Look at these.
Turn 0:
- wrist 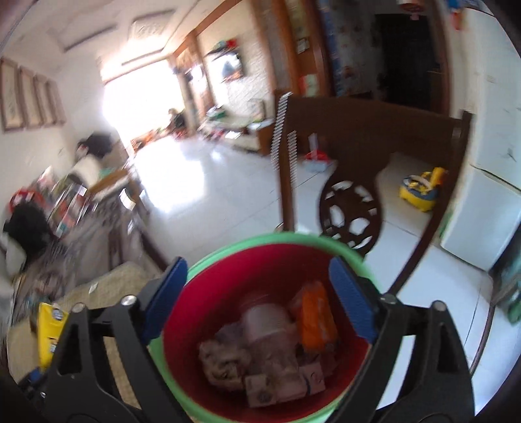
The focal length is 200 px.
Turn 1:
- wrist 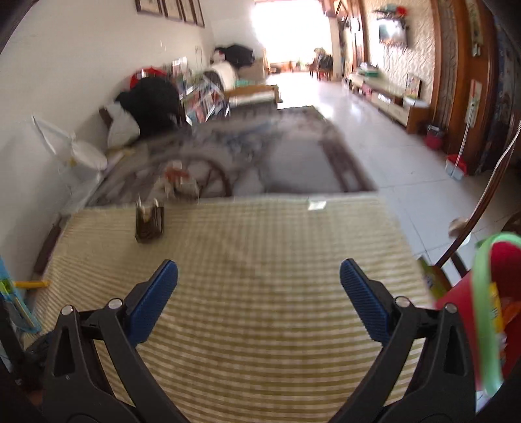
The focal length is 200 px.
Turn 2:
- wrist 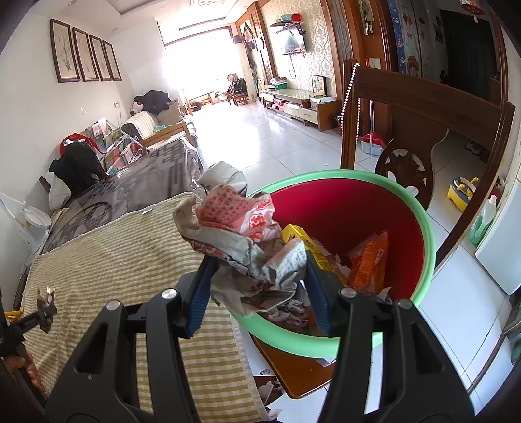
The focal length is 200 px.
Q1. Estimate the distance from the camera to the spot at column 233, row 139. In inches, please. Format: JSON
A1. {"estimate_in": 107.8}

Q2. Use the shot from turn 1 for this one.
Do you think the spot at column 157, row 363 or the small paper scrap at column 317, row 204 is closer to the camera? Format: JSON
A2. {"estimate": "spot at column 157, row 363"}

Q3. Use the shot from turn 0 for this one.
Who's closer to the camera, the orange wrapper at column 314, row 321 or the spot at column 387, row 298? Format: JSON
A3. {"estimate": "spot at column 387, row 298"}

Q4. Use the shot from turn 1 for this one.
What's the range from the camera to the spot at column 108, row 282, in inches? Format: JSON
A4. {"estimate_in": 9.4}

